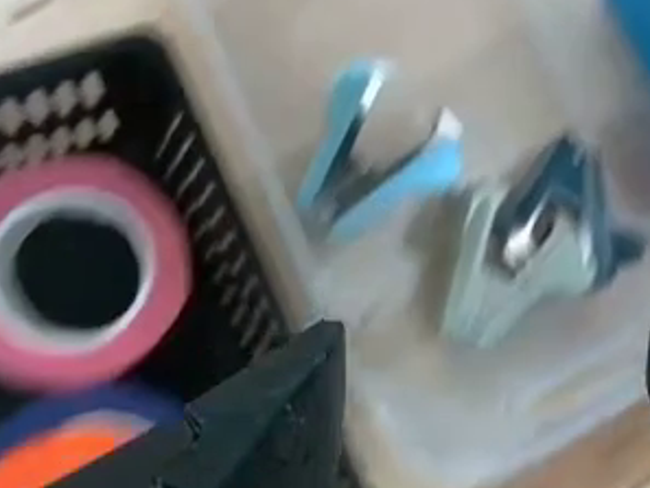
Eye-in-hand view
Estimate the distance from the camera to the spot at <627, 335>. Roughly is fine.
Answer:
approximately 10 inches
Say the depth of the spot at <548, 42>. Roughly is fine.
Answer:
approximately 10 inches
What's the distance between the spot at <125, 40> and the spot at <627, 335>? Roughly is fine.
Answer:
approximately 8 inches
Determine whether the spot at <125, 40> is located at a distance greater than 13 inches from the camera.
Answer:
no
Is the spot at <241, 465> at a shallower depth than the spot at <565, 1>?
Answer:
yes
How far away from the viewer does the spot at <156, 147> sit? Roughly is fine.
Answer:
approximately 8 inches
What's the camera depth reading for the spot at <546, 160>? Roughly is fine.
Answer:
approximately 10 inches
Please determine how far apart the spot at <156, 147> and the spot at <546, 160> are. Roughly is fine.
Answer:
approximately 5 inches
